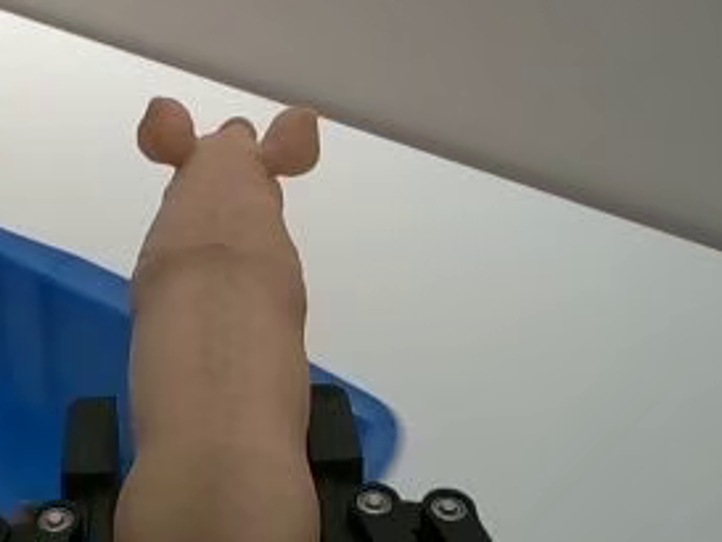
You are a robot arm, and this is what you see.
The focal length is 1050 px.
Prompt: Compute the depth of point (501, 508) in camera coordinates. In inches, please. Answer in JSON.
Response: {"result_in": 15.3}

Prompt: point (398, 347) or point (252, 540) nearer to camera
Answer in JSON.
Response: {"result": "point (252, 540)"}

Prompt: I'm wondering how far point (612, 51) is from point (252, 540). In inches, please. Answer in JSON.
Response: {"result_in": 15.8}

